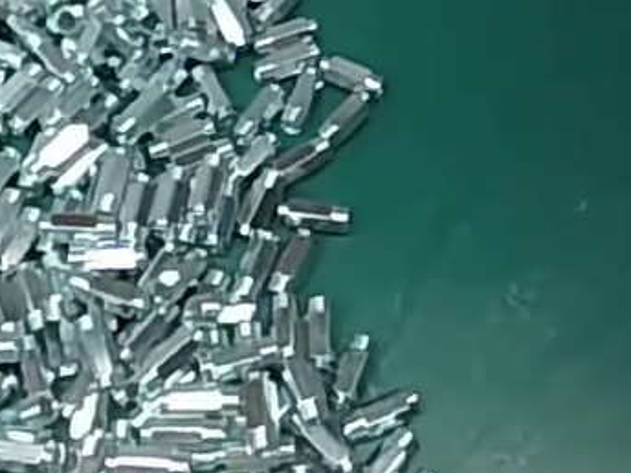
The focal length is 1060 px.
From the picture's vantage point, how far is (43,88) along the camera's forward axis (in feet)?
1.429

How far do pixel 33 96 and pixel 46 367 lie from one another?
0.383 feet

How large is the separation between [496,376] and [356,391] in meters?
0.052

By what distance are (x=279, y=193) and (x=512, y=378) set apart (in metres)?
0.112

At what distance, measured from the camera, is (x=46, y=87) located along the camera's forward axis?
0.436m

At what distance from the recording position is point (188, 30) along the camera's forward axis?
44.2cm

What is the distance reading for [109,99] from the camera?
431mm

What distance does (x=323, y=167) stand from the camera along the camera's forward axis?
427 mm

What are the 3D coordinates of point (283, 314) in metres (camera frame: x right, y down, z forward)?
(-0.011, 0.028, 0.392)

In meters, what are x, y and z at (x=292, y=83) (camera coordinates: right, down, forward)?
(-0.009, -0.063, 0.436)

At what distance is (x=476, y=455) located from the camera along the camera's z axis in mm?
379

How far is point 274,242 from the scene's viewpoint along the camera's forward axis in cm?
40.4

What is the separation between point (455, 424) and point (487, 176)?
0.108m

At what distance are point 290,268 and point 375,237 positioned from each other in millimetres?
37

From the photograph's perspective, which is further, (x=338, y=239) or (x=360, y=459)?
(x=338, y=239)

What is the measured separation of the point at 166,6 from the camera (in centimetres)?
44.3

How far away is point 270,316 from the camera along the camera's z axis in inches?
15.48

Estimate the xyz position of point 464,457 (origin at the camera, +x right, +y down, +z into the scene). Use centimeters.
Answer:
(5.3, 7.8, 37.7)

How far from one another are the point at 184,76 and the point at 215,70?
0.013 metres
